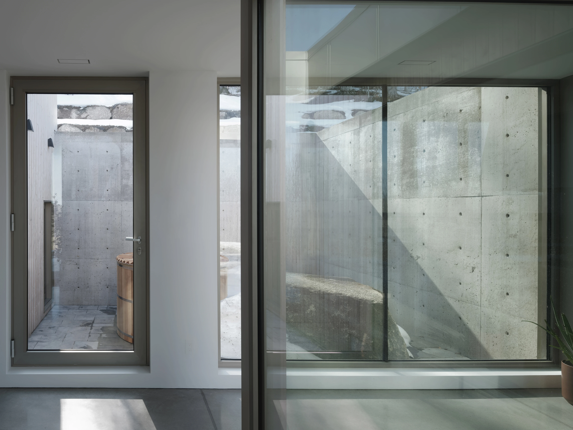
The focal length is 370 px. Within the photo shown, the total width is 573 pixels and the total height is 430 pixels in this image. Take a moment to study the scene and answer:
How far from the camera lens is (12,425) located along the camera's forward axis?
2377 millimetres

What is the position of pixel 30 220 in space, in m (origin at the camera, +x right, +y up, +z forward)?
(-2.12, -0.04, 3.07)

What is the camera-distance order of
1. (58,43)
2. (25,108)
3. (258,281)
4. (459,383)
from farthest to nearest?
(25,108) → (58,43) → (258,281) → (459,383)

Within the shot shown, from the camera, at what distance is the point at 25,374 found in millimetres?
2930

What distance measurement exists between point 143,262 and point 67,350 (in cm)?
96

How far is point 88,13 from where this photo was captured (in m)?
2.11

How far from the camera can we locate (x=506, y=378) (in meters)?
0.28

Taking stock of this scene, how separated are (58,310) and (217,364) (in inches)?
56.1

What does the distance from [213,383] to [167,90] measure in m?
2.36

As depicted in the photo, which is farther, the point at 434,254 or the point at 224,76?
the point at 224,76

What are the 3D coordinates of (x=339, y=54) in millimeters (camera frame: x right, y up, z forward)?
(89, 271, 626)

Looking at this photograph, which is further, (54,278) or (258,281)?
(54,278)

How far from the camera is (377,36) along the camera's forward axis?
0.50 meters

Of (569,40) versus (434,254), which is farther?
(434,254)

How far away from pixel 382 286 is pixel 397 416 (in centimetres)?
15

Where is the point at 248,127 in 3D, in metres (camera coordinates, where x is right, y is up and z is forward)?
(-0.17, 0.39, 1.67)

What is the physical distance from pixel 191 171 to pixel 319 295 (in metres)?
2.40

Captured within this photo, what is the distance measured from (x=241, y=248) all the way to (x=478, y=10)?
58.1 inches

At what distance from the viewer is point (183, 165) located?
296 cm

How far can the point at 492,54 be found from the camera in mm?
297

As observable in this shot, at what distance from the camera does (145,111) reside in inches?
122

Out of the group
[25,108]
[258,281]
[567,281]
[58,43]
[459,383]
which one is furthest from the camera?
[25,108]

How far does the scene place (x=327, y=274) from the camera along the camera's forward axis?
715 millimetres
